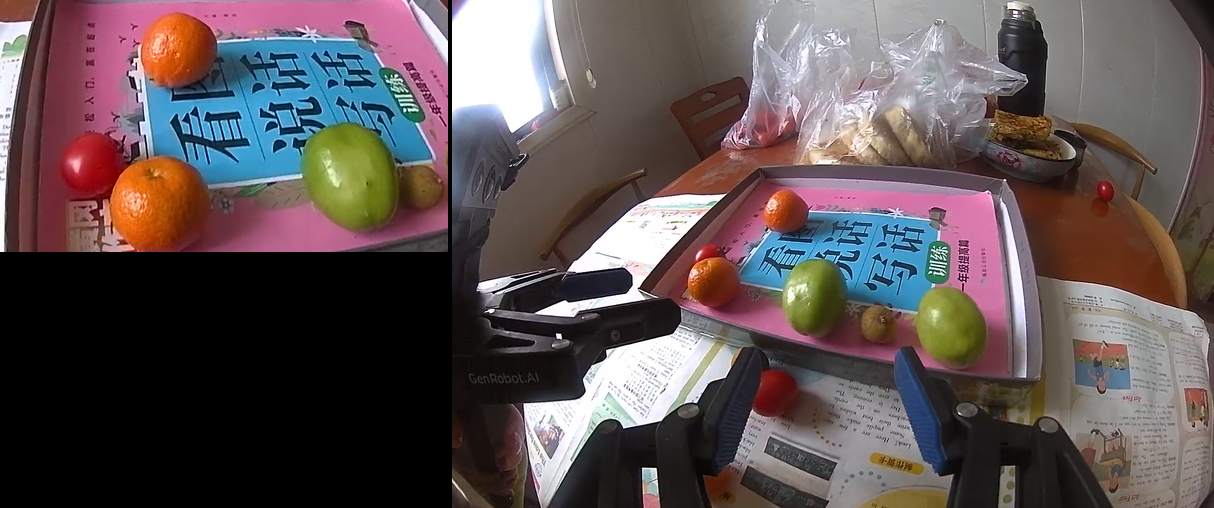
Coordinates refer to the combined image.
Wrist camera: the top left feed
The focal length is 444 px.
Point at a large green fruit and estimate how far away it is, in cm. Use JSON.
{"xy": [349, 177], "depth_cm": 19.1}
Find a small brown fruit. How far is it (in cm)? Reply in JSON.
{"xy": [419, 185], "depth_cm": 21.3}
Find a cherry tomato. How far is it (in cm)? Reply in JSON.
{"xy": [89, 162], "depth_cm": 19.0}
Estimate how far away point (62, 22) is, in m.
0.276
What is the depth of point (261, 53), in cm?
28.8
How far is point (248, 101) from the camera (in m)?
0.260
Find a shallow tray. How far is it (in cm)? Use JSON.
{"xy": [23, 119], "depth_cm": 20.1}
